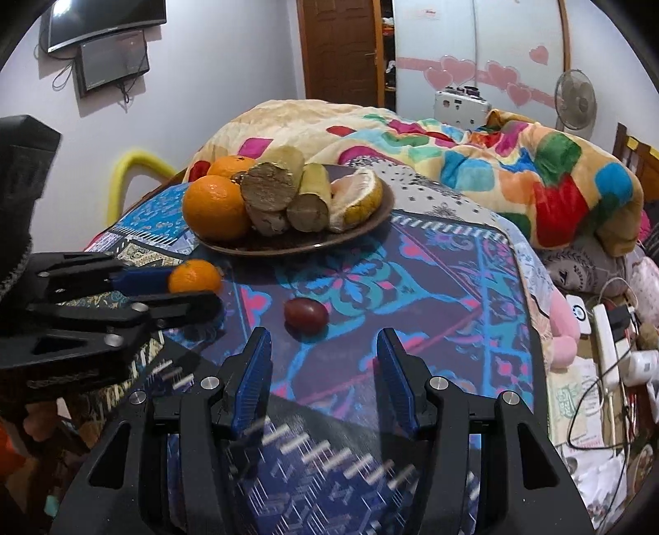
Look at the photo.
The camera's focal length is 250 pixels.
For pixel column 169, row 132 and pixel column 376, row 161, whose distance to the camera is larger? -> pixel column 169, row 132
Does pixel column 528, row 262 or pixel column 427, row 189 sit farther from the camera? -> pixel column 528, row 262
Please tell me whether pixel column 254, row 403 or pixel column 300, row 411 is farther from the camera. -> pixel column 300, row 411
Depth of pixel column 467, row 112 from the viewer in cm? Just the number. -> 114.8
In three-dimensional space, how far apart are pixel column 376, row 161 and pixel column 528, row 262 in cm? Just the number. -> 31.9
